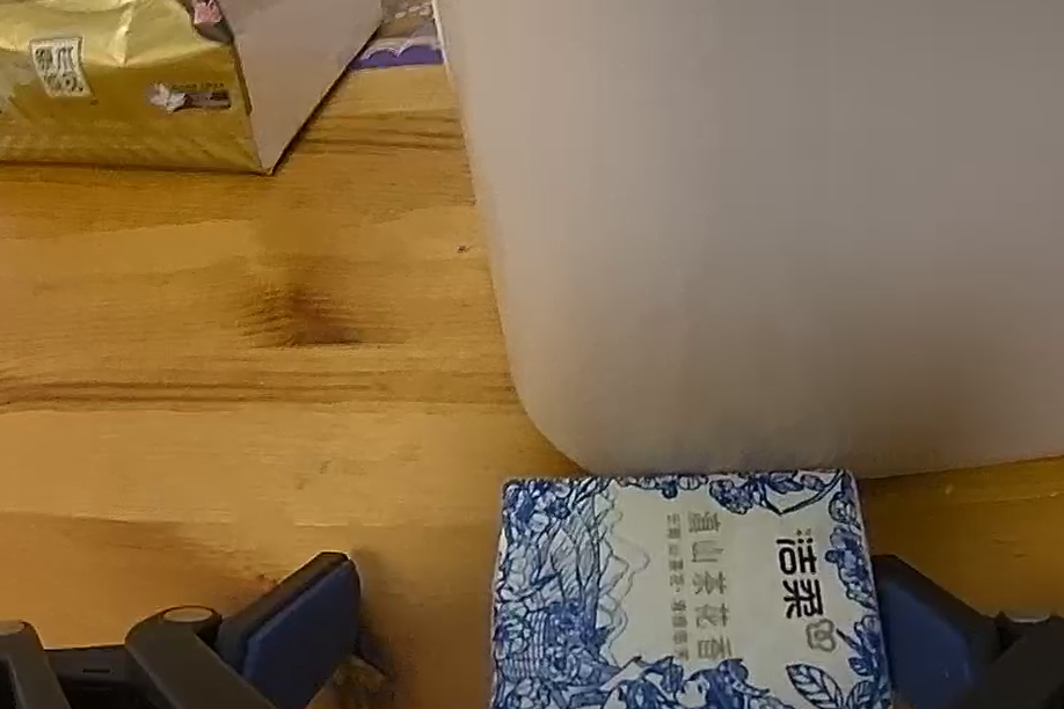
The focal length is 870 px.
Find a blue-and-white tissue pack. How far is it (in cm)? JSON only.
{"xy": [689, 620], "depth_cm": 12.8}
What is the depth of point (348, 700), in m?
0.142
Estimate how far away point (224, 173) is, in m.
0.239
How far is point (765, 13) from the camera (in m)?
0.076
